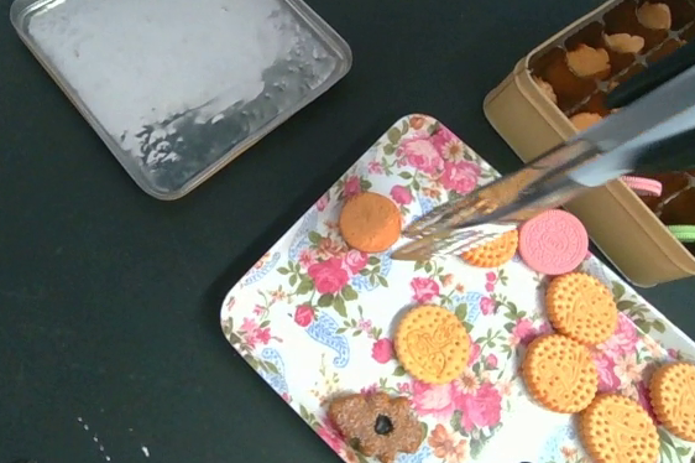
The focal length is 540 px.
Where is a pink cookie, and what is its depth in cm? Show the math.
Pixel: (553, 234)
Edge pixels: (518, 242), (588, 242)
Size in pixels = 588 - 518 = 70 px
True size ≈ 4.5 cm
Depth = focal length * true size / size in pixels = 540 * 4.5 / 70 = 34.7 cm
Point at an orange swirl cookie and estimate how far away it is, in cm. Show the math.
Pixel: (688, 400)
Edge pixels: (688, 363), (688, 440)
Size in pixels = 440 - 363 = 77 px
True size ≈ 4.7 cm
Depth = focal length * true size / size in pixels = 540 * 4.7 / 77 = 33.0 cm
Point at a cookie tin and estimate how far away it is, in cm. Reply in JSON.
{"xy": [181, 45], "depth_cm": 39.2}
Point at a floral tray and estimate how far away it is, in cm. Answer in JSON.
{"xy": [315, 302], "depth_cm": 34.1}
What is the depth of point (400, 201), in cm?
37.3
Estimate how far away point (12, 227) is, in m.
0.334
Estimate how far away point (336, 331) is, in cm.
33.6
